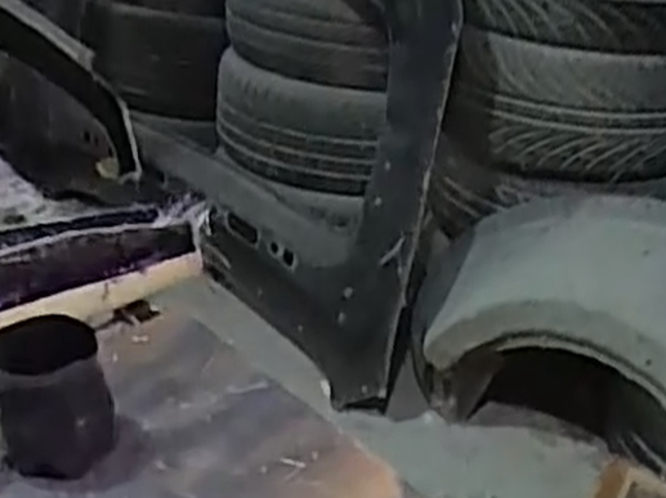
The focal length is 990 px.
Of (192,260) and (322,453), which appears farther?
(192,260)

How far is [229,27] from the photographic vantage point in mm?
2569

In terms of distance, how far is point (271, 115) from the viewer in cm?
227.8

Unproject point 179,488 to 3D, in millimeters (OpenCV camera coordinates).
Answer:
(-139, 217, 886)

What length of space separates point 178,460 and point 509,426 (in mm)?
1228

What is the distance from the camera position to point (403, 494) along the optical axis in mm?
870

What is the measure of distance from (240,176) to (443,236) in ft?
1.64

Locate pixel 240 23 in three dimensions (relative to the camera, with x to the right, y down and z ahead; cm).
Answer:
(-22.5, -54.5, 245.6)

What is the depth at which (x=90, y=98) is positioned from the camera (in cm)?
241.5

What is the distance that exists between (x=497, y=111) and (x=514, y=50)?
155 millimetres

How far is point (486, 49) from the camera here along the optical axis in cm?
191.1

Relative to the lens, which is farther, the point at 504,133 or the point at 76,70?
the point at 76,70

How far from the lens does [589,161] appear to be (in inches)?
74.89

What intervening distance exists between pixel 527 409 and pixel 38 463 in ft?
4.63

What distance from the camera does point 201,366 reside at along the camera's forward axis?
1.04 m

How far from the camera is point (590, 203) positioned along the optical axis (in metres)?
1.85

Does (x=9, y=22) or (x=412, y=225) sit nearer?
(x=412, y=225)

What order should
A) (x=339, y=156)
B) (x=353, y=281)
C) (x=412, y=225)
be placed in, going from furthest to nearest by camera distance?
(x=339, y=156) → (x=353, y=281) → (x=412, y=225)

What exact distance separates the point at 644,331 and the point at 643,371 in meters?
0.08

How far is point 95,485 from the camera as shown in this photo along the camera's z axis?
893mm

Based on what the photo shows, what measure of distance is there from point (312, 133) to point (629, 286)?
88.7 cm

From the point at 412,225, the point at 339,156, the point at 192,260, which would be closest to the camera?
the point at 192,260

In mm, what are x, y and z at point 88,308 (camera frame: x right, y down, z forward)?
(-275, 67, 1112)
